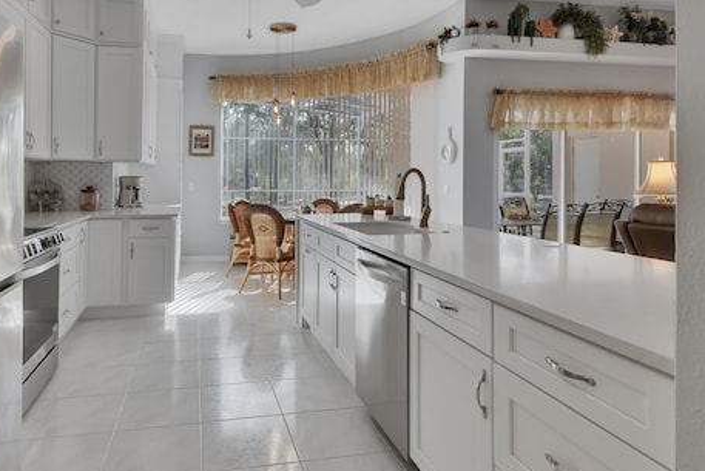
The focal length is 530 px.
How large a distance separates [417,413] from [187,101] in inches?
252

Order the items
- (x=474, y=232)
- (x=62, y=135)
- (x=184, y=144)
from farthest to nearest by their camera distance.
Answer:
(x=184, y=144)
(x=62, y=135)
(x=474, y=232)

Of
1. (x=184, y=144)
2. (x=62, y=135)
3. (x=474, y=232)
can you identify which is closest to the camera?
(x=474, y=232)

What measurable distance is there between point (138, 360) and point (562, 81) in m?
5.25

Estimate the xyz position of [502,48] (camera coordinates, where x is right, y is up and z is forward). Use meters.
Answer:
(1.44, 1.82, 5.42)

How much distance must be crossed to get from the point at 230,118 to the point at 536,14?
13.3ft

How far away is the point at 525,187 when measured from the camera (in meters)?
6.11

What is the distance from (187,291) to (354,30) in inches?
143

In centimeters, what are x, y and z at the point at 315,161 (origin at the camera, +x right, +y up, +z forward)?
(-55, 106, 765)

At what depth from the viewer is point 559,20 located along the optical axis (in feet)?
18.7

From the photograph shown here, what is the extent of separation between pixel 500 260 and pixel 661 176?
14.1ft

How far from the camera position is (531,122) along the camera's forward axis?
19.2ft

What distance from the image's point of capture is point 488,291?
1.44m

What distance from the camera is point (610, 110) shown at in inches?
245

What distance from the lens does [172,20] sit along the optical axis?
18.9 ft

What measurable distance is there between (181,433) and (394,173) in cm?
514

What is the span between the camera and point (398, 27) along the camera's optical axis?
6412 millimetres

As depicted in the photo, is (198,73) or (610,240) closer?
(610,240)

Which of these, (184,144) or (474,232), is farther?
(184,144)

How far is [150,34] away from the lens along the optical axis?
17.5ft

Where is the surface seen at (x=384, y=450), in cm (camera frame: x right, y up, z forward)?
(13, -91, 227)

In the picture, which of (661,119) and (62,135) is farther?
(661,119)

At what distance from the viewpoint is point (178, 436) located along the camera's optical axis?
7.56ft
